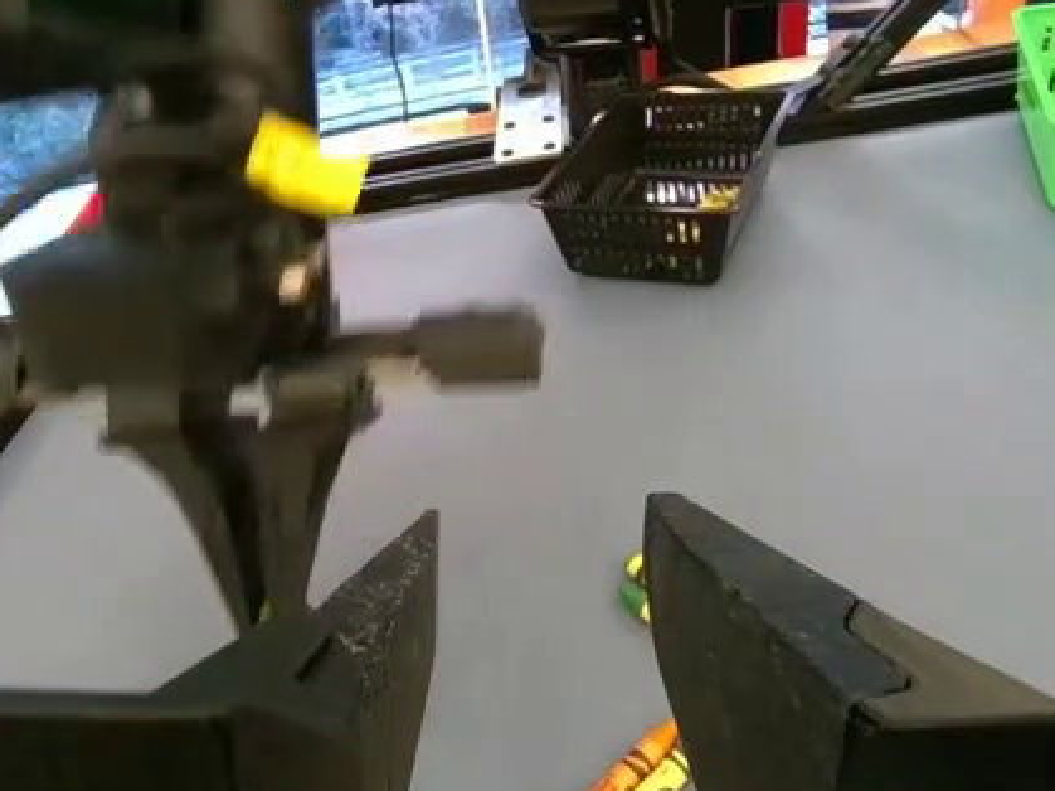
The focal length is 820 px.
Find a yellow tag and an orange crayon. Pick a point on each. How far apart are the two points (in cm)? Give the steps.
Yellow tag: pixel (308, 182), depth ≈ 21.8 cm
Orange crayon: pixel (655, 746), depth ≈ 24.2 cm
Difference in the image plane ≈ 19.0 cm
Depth difference = 24.2 - 21.8 = 2.4 cm
Straight-line distance = √(difference in the image plane² + depth difference²) = √(19.0² + 2.4²) = 19.2 cm
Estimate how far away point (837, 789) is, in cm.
5.8
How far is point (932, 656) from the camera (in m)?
0.063
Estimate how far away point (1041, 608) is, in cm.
25.8
